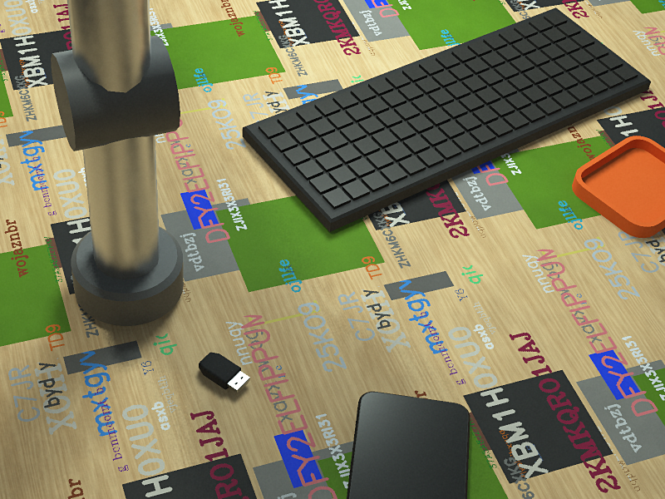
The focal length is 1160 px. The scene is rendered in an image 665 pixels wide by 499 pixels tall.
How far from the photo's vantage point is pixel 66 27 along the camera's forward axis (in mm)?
1066

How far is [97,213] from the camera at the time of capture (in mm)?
775

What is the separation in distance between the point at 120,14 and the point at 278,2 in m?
0.48

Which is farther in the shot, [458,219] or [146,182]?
[458,219]

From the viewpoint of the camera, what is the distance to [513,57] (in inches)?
41.73

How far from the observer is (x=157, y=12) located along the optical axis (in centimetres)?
109.2

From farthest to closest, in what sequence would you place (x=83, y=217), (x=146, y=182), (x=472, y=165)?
(x=472, y=165) → (x=83, y=217) → (x=146, y=182)

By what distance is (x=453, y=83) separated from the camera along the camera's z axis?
1.03 m

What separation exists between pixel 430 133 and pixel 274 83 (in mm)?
153

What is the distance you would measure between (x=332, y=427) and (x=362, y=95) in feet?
1.11

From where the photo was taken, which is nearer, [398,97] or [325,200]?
[325,200]

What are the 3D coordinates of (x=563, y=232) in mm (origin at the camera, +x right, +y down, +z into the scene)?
(186, -14, 933)

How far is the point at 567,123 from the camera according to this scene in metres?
1.02

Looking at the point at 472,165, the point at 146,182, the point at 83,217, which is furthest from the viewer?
the point at 472,165

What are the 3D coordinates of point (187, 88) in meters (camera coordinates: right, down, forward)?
(-0.128, -0.141, 1.019)

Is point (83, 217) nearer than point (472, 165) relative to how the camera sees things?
Yes

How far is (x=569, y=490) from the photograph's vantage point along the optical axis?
767 mm

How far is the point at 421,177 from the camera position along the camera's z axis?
3.097 feet

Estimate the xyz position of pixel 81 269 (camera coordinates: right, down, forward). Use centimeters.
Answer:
(-17.7, 1.4, 81.9)

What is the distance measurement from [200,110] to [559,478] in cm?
44.3

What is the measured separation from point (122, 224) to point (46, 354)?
0.372 ft

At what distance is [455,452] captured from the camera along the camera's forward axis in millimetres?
771

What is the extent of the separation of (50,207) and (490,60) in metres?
0.42
